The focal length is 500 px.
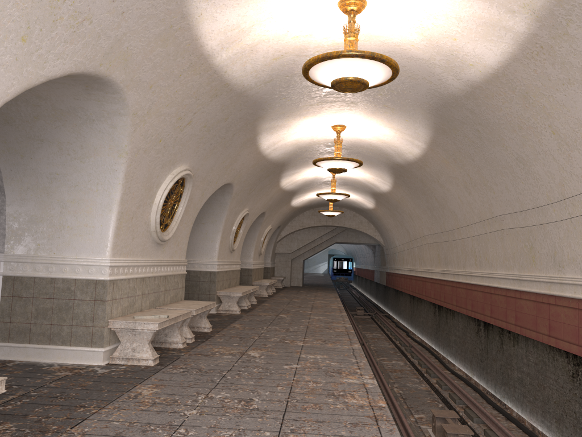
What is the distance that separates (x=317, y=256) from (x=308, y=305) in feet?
155

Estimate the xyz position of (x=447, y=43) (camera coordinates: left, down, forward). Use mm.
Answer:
(-1774, -1987, 5731)

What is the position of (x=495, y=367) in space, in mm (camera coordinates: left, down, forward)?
(-3719, 2716, 9175)

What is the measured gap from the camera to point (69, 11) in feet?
11.8

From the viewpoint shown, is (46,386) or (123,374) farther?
(123,374)

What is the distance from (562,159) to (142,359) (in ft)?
17.7

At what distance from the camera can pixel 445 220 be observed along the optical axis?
38.8 ft

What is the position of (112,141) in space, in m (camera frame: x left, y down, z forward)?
(1.97, -0.84, 5.56)

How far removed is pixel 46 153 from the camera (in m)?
5.73

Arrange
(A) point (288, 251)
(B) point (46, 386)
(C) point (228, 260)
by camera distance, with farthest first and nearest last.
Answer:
(A) point (288, 251), (C) point (228, 260), (B) point (46, 386)

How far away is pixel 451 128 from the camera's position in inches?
313

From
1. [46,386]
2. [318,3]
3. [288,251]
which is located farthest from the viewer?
[288,251]

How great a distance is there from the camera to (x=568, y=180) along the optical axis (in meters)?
5.91

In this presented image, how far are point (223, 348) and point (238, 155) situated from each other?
3813mm

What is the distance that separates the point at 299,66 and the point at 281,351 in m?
3.97

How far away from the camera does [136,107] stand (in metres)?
5.28

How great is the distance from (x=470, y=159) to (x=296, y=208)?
13702 mm

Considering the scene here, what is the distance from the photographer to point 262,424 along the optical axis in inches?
155

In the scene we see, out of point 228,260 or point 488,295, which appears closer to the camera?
point 488,295

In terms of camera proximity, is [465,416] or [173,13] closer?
[173,13]

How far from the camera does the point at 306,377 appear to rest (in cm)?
560

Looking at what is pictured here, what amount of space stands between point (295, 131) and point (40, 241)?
5477 mm

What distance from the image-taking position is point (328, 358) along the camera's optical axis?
675 centimetres
